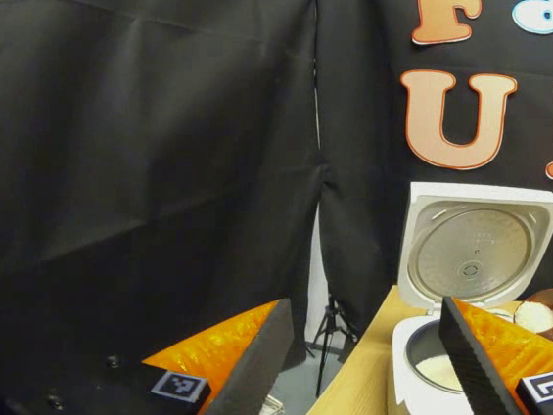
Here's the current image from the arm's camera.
Report the point-to-point distance between the surface at x=518, y=285 and the surface at x=421, y=303.
[A] 4.5 centimeters
[B] 17.5 centimeters
[C] 8.9 centimeters
[D] 2.3 centimeters
B
Along the viewing direction, how far away is the surface at x=421, y=303?
[A] 23.6 centimeters
[B] 97.0 centimeters
[C] 47.8 centimeters
[D] 11.6 centimeters
C
How far away from the viewer does the surface at x=385, y=238 sit?
[A] 100.7 centimeters
[B] 57.9 centimeters
A
Find out if the surface at x=199, y=345 is farther than 15 centimeters from the camera
[A] Yes
[B] No
B
Compute the norm of the vector from the surface at x=107, y=217 to the surface at x=352, y=413.
[A] 244.7 centimeters
[B] 89.3 centimeters
[C] 147.8 centimeters
[D] 53.9 centimeters
D
Depth estimate for the surface at x=107, y=217, please.
[A] 15.8 centimeters
[B] 26.9 centimeters
[C] 45.9 centimeters
C
Would you say the surface at x=352, y=413 sits under 90 centimeters away from the camera?
[A] Yes
[B] No
A
need distance the surface at x=551, y=64 to the surface at x=199, y=345
[A] 493.0 centimeters
[B] 96.9 centimeters
[C] 166.6 centimeters
[D] 286.6 centimeters
B
